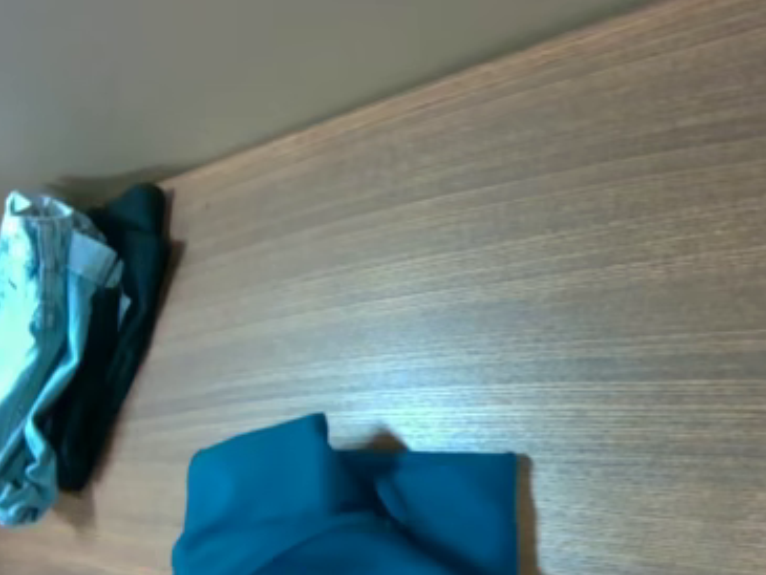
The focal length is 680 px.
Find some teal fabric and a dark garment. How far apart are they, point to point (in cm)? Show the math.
Teal fabric: at (322, 523), depth ≈ 38.9 cm
Dark garment: at (131, 217), depth ≈ 63.5 cm
Offset in the image plane ≈ 32.8 cm
Depth offset = 63.5 − 38.9 = 24.6 cm
Total distance = √(offset in the image plane² + depth offset²) = √(32.8² + 24.6²) = 41.0 cm
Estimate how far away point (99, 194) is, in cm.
72.2
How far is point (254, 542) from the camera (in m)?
0.405
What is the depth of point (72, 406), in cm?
59.9
